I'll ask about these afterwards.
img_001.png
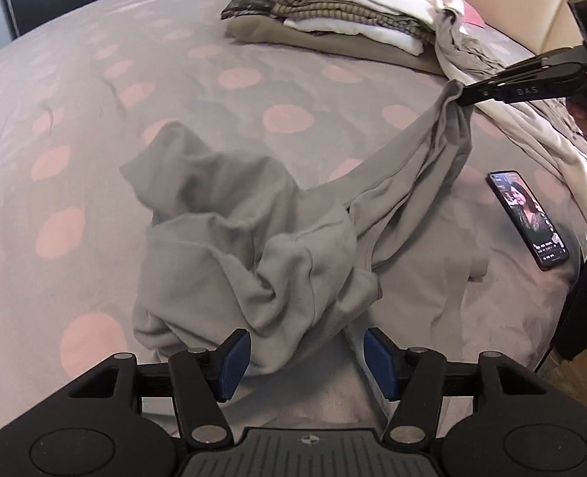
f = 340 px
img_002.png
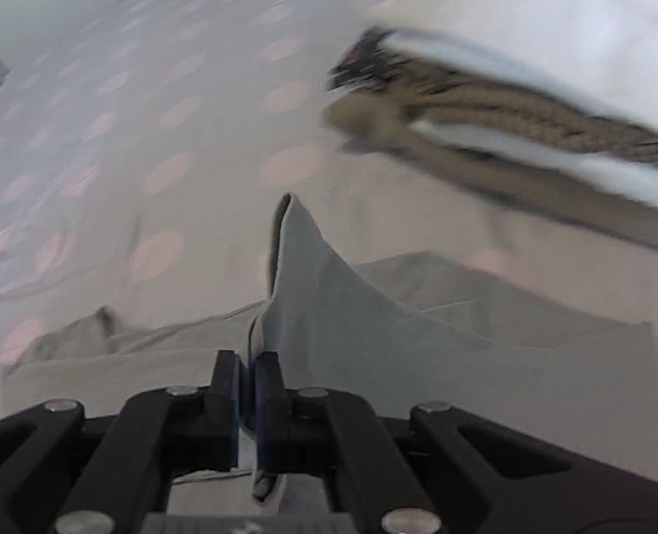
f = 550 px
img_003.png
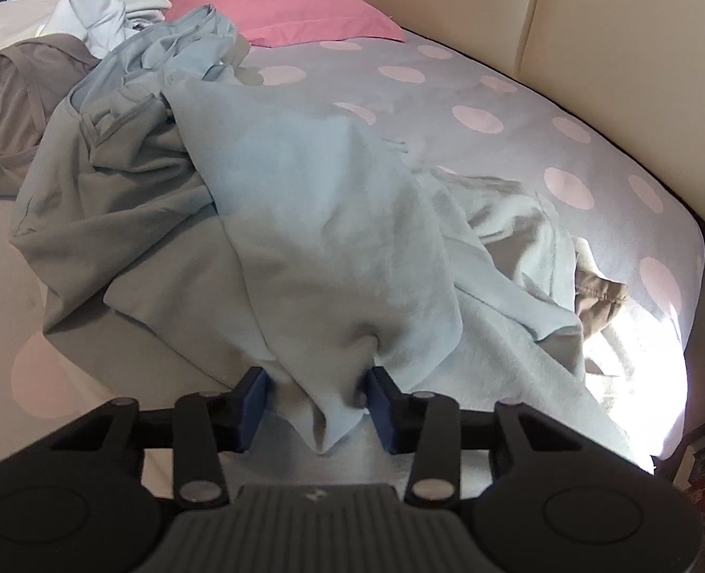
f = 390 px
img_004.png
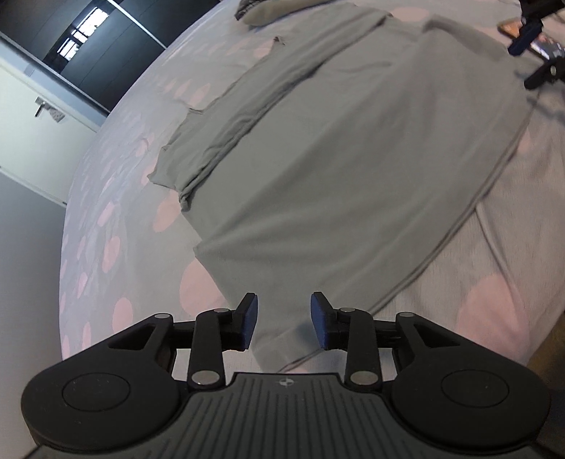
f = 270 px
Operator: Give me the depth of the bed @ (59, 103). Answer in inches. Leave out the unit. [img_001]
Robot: 19.7
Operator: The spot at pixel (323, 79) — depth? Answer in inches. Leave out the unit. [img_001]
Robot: 21.3
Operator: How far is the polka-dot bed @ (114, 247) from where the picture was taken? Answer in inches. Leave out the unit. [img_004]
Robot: 17.4
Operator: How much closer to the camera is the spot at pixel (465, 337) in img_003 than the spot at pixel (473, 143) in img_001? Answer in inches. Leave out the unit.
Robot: 11.4
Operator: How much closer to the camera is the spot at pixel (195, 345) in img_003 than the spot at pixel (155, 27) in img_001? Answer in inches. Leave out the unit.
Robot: 22.0
